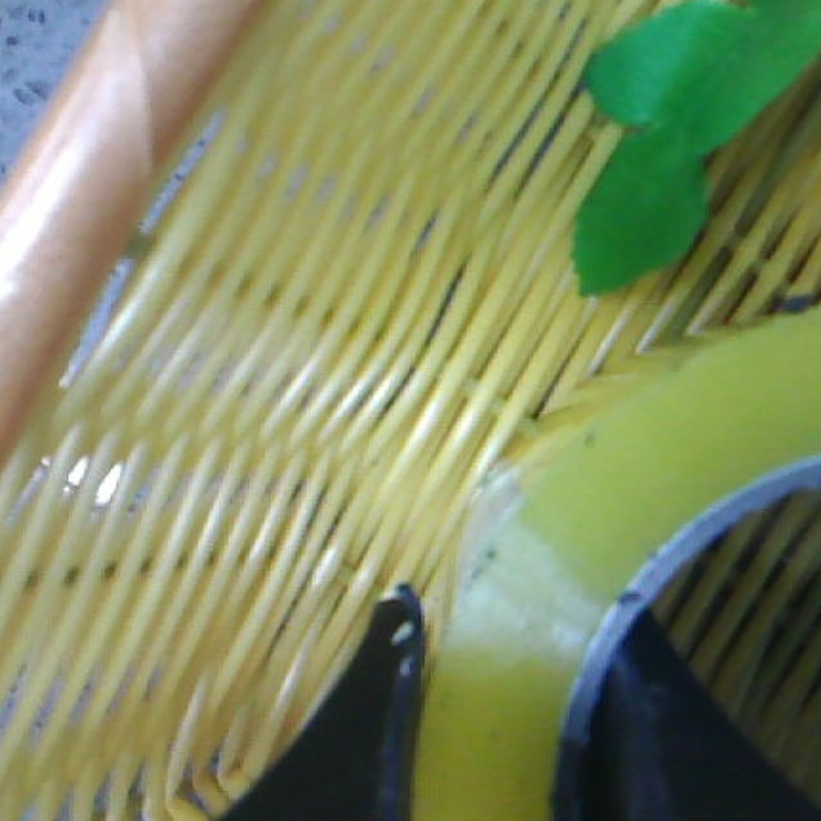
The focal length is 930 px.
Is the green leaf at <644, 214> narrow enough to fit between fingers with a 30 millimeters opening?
yes

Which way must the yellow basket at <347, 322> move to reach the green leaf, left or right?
right

